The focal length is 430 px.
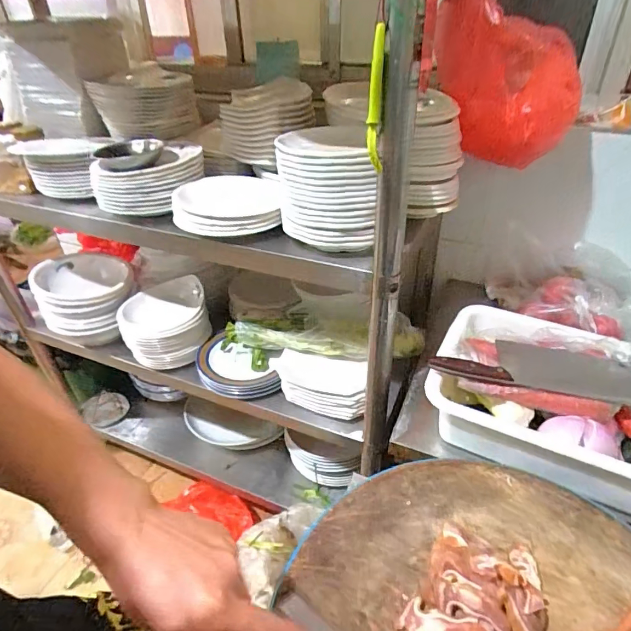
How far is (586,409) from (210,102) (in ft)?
3.241

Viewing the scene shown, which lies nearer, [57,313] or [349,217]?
[349,217]

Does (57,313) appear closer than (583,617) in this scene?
No

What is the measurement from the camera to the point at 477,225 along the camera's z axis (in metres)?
1.040

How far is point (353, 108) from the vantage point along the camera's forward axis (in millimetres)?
819

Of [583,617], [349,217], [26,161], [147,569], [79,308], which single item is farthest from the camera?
[79,308]

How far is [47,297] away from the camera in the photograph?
107.3 centimetres

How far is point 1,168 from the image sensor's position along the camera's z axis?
0.988 m

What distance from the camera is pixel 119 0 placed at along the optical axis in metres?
1.124

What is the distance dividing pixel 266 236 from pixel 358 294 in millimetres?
311

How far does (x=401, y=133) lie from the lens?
1.859 feet

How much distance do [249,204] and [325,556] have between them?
1.968 feet

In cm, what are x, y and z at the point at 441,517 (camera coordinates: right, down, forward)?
(13.7, 22.0, 46.9)

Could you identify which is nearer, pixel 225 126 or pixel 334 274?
pixel 334 274

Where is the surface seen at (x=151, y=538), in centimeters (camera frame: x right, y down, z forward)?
(-12.3, 16.7, 32.4)

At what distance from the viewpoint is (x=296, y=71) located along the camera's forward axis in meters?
1.014

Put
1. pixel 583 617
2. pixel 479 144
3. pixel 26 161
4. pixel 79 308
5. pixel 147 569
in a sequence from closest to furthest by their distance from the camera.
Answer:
pixel 147 569 < pixel 583 617 < pixel 479 144 < pixel 26 161 < pixel 79 308

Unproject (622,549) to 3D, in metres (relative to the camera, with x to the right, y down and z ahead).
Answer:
(0.313, 0.239, 0.439)

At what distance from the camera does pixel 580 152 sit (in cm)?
88.7

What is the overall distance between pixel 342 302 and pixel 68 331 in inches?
28.10

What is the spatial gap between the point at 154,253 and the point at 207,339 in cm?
28.0

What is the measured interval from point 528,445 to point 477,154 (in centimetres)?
50.5

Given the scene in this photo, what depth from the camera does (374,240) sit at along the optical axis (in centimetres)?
69.2
